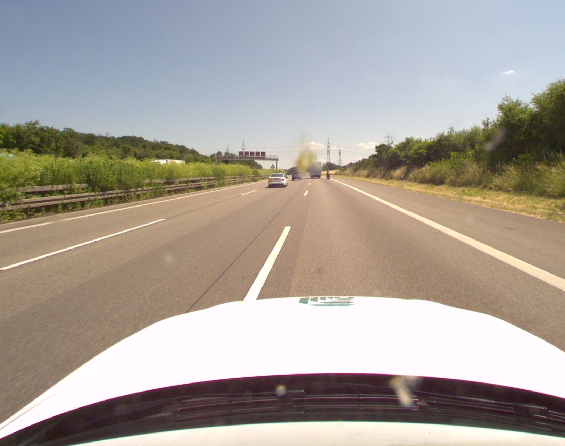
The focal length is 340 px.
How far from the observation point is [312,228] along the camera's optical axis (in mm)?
9034

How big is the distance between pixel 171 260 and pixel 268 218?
520 cm

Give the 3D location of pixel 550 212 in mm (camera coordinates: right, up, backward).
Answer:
(8528, 295, -9869)

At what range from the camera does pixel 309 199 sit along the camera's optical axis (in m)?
18.3

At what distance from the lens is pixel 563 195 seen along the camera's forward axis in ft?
41.4

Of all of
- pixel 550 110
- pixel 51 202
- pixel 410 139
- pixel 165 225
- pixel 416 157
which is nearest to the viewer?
pixel 165 225

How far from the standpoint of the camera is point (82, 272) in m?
6.06

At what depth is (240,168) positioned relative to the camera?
45823mm

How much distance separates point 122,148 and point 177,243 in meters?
67.9

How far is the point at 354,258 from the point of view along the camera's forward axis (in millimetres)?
5990

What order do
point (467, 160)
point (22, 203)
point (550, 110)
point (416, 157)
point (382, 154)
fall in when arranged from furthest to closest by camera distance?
point (382, 154) → point (416, 157) → point (467, 160) → point (550, 110) → point (22, 203)

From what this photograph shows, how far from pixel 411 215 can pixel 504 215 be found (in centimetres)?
293

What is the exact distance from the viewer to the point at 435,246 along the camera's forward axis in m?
6.49

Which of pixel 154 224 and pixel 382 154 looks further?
pixel 382 154

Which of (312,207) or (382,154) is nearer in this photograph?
(312,207)

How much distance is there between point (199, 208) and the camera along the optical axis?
15.7m

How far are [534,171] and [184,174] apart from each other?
22.9 m

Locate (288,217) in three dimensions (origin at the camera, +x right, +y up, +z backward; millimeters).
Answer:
(266, 207, -11403)

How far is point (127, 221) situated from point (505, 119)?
22881 mm

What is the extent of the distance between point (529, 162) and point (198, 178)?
24.2 meters

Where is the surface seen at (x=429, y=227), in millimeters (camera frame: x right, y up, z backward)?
(3946, -115, -8740)

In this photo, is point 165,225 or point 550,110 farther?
point 550,110

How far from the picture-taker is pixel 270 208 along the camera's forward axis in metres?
14.7
